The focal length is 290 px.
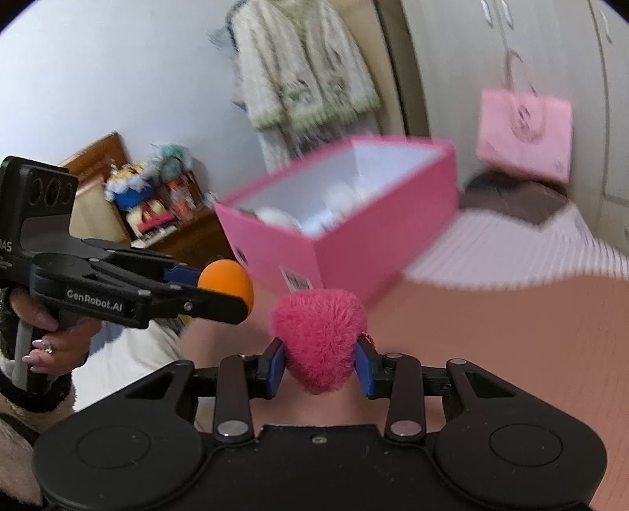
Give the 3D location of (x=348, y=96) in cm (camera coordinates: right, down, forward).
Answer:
(12.4, -75.2, 104.6)

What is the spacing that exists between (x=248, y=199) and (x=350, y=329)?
306 mm

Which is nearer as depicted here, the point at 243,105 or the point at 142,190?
the point at 142,190

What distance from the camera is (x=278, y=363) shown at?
0.390ft

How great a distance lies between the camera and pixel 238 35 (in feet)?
2.564

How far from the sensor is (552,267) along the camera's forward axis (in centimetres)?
27.2

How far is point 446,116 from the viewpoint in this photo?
34.78 inches

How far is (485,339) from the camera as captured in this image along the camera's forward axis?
0.234 m

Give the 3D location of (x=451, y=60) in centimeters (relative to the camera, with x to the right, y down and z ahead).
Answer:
(45.7, -74.8, 72.1)

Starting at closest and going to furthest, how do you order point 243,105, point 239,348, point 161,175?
point 239,348 < point 161,175 < point 243,105

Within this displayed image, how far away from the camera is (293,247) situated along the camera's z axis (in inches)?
9.70

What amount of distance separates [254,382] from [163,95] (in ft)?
5.255

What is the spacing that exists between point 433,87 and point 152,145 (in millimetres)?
1313

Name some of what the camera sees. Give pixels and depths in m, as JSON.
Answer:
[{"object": "pinkish cover", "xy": [491, 333], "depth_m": 0.236}, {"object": "sponge", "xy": [227, 280], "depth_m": 0.193}, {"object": "open pink box", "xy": [354, 232], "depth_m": 0.261}, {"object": "fluffy pink pom-pom", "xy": [320, 333], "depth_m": 0.138}]

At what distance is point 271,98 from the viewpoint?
0.898 meters

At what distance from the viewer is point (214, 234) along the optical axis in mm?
1248

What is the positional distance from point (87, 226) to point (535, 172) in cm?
175.4

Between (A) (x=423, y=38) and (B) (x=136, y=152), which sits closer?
(A) (x=423, y=38)
